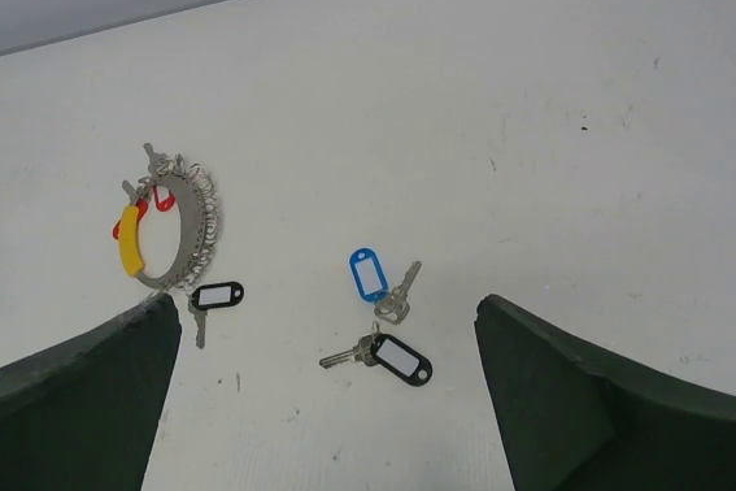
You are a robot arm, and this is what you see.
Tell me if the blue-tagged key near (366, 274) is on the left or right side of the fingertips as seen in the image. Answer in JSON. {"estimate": "right"}
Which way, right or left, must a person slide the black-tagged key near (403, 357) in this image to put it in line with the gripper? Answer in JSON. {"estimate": "left"}
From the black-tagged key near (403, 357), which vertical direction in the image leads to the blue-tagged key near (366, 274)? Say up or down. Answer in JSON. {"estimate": "up"}
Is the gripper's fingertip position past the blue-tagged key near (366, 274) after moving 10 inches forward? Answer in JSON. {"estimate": true}
